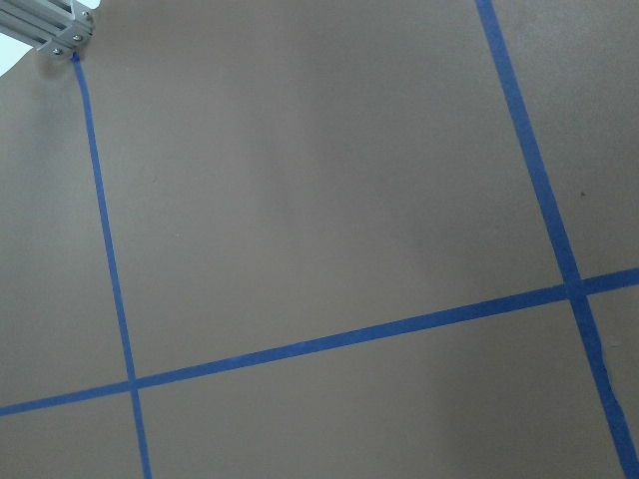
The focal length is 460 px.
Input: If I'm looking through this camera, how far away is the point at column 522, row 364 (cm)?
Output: 30 centimetres
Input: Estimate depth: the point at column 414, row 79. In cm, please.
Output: 35 centimetres
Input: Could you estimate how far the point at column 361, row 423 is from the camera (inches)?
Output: 14 inches
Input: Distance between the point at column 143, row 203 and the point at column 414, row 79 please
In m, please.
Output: 0.28 metres
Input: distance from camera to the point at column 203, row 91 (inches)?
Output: 17 inches
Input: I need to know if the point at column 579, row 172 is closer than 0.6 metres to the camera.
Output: yes
